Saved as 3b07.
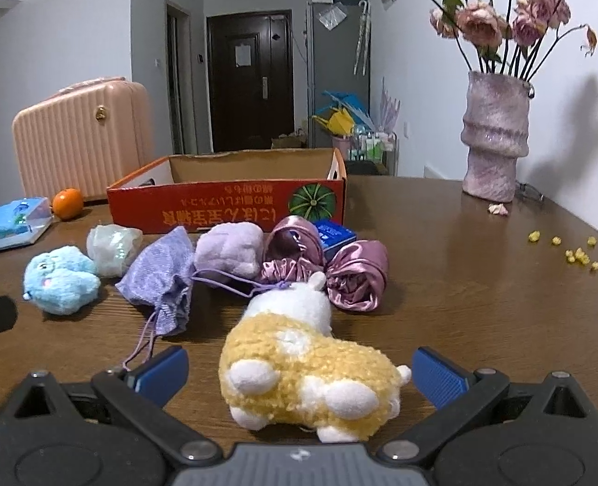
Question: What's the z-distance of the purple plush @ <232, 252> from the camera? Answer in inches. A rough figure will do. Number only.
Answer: 11

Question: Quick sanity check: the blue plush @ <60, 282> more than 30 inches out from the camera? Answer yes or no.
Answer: no

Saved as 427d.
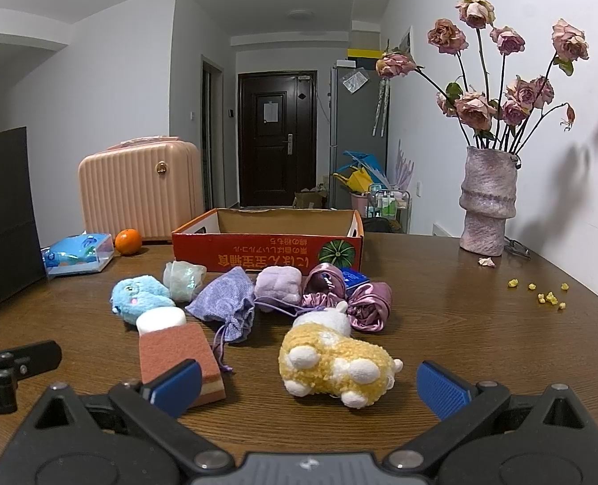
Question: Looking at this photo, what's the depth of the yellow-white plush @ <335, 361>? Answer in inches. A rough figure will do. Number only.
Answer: 10

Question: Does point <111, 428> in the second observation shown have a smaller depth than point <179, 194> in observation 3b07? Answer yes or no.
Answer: yes

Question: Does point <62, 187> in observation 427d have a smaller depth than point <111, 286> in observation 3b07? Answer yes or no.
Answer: no

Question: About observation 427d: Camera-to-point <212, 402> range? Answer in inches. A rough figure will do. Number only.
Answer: 10

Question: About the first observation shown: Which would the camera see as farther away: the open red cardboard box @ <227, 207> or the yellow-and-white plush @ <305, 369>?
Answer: open red cardboard box

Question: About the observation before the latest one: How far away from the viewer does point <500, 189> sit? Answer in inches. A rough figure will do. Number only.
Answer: 22

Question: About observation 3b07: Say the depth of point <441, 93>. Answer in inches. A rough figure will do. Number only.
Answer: 50

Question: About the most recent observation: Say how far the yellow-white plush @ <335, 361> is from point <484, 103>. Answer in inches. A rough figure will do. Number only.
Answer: 19

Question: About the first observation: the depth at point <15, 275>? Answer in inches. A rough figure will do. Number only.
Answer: 14

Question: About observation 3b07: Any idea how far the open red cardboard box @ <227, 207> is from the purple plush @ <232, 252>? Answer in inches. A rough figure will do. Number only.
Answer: 6

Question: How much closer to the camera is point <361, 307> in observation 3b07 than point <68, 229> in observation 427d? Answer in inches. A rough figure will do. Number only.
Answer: 108

